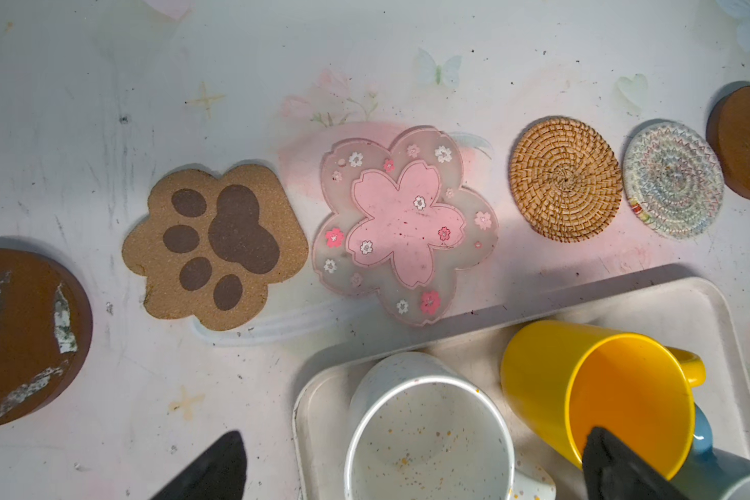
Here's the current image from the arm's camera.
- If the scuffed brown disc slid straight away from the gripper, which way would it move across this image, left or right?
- Left.
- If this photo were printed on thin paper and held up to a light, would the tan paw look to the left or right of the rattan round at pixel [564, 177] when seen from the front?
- Left.
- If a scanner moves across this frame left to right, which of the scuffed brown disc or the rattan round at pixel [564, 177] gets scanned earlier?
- The scuffed brown disc.
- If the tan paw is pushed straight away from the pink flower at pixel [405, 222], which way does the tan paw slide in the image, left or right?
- Left.
